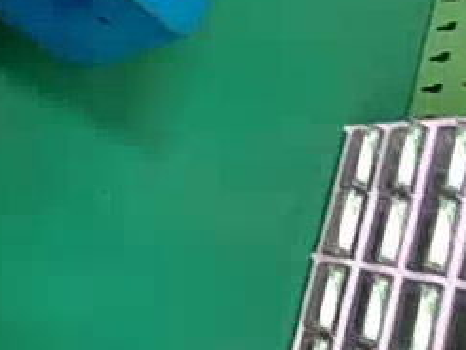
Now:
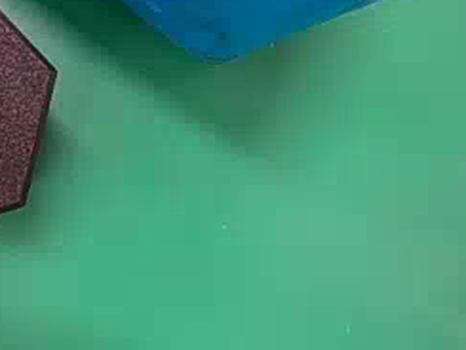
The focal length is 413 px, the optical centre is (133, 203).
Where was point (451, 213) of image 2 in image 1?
[276, 168]
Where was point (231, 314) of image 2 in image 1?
[121, 263]
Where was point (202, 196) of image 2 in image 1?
[88, 173]
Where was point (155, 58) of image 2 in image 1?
[37, 65]
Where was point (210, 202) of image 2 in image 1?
[94, 177]
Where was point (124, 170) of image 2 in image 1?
[22, 158]
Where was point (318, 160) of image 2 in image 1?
[175, 137]
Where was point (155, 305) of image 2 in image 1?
[60, 263]
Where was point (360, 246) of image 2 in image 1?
[213, 199]
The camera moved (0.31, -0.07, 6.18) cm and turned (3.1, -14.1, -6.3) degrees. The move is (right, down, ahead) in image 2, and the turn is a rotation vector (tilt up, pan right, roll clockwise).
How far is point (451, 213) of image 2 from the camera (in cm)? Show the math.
Match in image 1: (276, 168)
Lens distortion: too large to triangulate
Depth by eye ≈ 31.2 cm
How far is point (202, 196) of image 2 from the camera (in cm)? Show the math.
Match in image 1: (88, 173)
Lens distortion: small
Without the rotation = (88, 173) rotated by (-3.1, 14.1, 6.3) degrees = (192, 196)
Parallax in x = 192 - 202 = -10 px
Pixels from centre = 192 - 133 = 59 px
Depth = (focal length * move right - pixels from centre * move ahead) / parallax = (413 * 0.31 - 59 * 6.18) / (-10) = (128.03 - 364.62) / (-10) = -236.59 / (-10) = 23.7 cm
